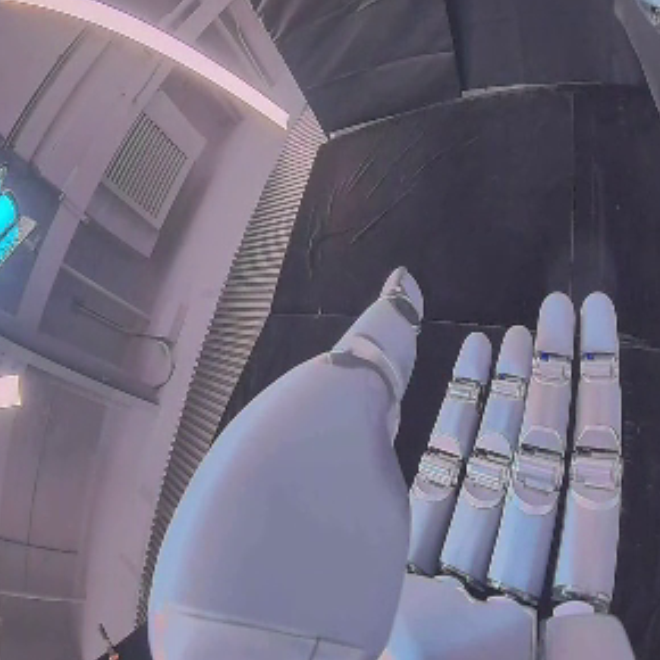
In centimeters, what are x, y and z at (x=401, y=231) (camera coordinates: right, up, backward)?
(22.2, 25.8, -96.5)

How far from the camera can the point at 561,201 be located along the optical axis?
0.664 meters

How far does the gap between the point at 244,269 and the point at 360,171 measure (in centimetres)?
76.8

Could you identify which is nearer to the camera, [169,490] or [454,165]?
[454,165]

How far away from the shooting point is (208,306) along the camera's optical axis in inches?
71.40

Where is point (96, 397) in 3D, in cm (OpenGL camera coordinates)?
(-145.0, -26.8, -162.3)

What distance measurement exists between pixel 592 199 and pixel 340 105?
108.1cm

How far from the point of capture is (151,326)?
78.74 inches

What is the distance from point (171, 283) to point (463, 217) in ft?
6.229

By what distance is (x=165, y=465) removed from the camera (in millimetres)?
1583

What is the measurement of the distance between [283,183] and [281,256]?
0.471m

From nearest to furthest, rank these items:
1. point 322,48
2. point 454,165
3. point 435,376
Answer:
point 435,376 → point 454,165 → point 322,48

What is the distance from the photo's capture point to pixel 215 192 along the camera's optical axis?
2.182 metres

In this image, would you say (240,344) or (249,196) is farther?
(249,196)

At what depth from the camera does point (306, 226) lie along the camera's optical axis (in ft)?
4.283

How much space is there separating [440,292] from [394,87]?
2.630 feet

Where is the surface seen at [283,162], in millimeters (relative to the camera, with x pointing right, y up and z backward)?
(-296, 820, -1828)

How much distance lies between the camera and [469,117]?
973 millimetres

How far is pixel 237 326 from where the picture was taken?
1.501 metres

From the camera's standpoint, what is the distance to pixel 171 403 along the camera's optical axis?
170.9cm

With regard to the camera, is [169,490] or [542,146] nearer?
[542,146]

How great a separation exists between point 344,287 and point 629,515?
0.937 meters

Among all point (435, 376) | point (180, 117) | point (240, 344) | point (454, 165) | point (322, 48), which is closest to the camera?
point (435, 376)
